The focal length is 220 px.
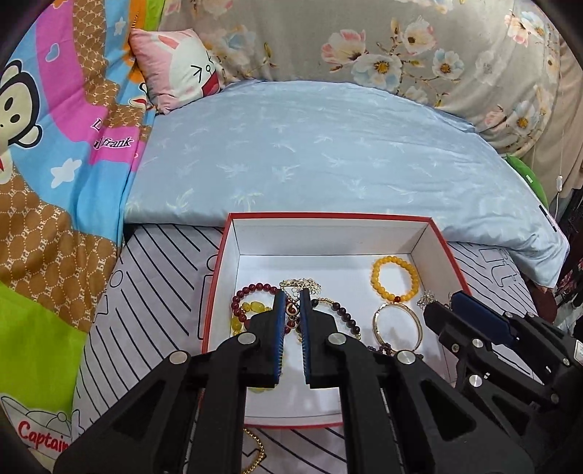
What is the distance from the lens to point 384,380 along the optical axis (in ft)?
0.193

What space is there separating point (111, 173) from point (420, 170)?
55.2cm

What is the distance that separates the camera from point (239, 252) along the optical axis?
25.5 centimetres

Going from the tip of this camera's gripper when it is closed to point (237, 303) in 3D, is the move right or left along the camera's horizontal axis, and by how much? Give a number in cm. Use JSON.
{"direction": "left", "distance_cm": 5.2}

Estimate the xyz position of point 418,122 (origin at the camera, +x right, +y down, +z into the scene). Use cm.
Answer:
(45.8, -41.1, 63.6)

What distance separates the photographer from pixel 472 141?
667 mm

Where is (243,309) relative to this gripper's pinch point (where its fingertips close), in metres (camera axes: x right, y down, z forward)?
(-0.046, 0.035, 0.076)

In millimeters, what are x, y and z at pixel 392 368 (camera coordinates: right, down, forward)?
(34, 44, 59)

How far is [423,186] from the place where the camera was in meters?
0.328

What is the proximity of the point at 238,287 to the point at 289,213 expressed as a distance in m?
0.095

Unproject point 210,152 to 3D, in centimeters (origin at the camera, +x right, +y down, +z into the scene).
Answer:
(-14.2, -14.6, 35.3)

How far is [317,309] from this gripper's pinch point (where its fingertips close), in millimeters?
96

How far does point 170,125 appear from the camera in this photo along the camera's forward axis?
458 mm

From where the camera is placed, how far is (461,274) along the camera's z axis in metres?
0.173

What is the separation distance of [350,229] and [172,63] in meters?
0.734

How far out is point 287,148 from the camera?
0.372 m

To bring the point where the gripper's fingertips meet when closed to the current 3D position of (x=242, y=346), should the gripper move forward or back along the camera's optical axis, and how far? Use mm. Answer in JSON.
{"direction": "back", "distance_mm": 60}

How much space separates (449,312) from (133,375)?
266mm

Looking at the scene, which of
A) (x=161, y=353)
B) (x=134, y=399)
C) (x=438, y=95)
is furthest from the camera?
(x=438, y=95)

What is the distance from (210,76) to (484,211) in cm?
94.2

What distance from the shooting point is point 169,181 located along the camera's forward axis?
0.294m

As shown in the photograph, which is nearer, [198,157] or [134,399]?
[134,399]

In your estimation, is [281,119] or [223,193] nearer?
[223,193]

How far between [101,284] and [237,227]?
213 mm

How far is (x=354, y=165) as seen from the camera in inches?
13.79

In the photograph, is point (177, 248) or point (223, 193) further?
point (223, 193)

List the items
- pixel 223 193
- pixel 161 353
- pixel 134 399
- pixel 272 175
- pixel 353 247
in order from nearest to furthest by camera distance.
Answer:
pixel 134 399, pixel 161 353, pixel 353 247, pixel 223 193, pixel 272 175
